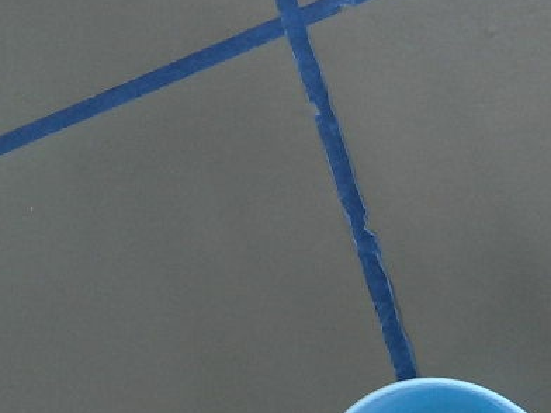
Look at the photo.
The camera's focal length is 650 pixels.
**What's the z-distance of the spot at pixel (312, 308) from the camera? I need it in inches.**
11.1 in

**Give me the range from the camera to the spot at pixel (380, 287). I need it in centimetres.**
27.3 cm

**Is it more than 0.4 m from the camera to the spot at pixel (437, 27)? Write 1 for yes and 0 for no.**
0

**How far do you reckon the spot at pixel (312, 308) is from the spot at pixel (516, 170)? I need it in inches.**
4.1 in

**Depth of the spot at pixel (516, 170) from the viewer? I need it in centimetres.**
26.2 cm

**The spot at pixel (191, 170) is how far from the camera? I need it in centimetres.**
31.0 cm

